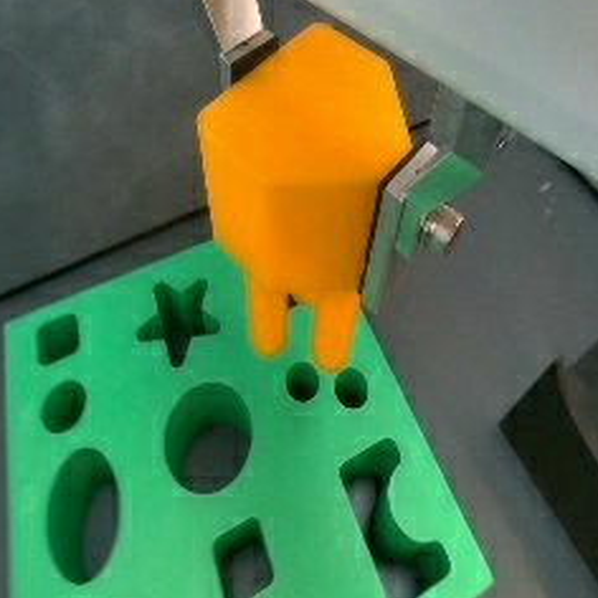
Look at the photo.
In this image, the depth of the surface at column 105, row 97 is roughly 33.2 cm.
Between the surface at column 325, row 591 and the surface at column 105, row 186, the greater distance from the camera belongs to the surface at column 105, row 186.
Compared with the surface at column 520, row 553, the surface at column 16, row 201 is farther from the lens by 5.4 cm.
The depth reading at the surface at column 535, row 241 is 39.3 cm.
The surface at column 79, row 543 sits 24.2 cm from the camera.
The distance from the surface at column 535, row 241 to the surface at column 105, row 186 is 40.7 cm.
